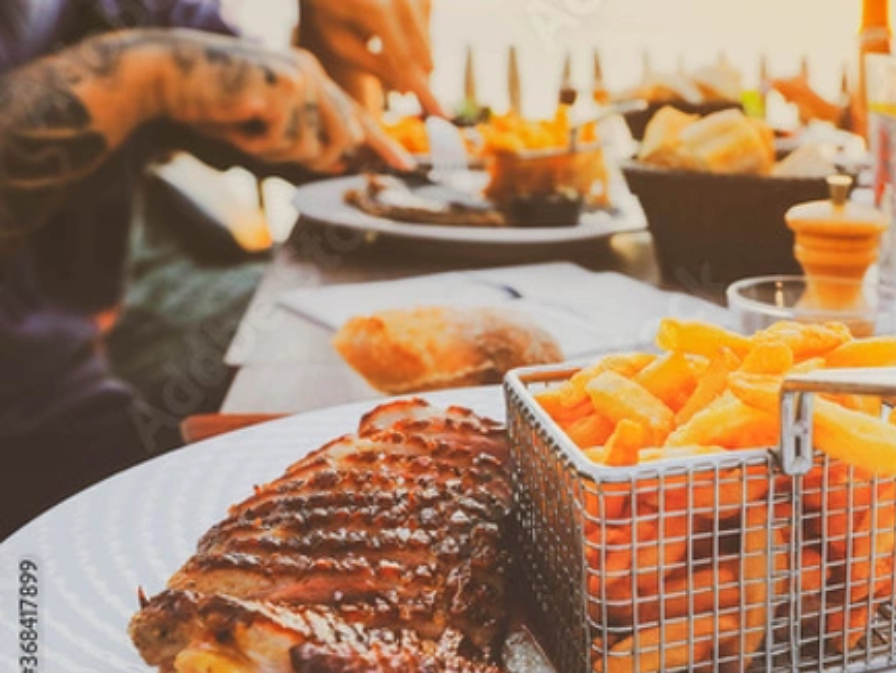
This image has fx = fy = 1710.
<question>Is the metal wire fry basket seen at (723, 566) nearer to the camera than the napkin, or the other way round?</question>
<answer>metal wire fry basket</answer>
<question>What depth would a depth sensor at the camera report for the white plate seen at (352, 217)? Answer in millimetres. Just the number.</question>
<answer>1077</answer>
<question>Camera-to-seared meat seen at (370, 612) range? Answer in millimetres. Just the number.</question>
<answer>523</answer>
<question>Can you tell me whether the point at (122, 83) or the point at (764, 364) is closer to the camera?</question>
<answer>point at (764, 364)</answer>
<question>Is distance camera to the point at (93, 58) smaller than 1500 mm?</question>
<answer>Yes</answer>
<question>How far is the point at (71, 29) from where the picture was taken? Answer in millimetres. Just the number.</question>
<answer>1232</answer>
